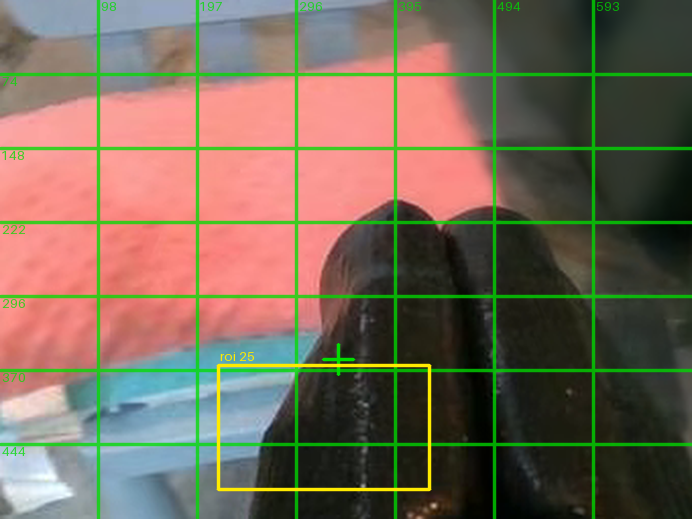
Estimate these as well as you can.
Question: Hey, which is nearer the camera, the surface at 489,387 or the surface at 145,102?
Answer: the surface at 489,387

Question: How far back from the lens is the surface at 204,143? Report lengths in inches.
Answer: around 23.9 inches

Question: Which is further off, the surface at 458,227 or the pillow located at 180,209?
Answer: the pillow located at 180,209

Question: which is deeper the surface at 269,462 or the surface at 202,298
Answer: the surface at 202,298

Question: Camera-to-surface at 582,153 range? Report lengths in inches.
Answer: around 43.9 inches

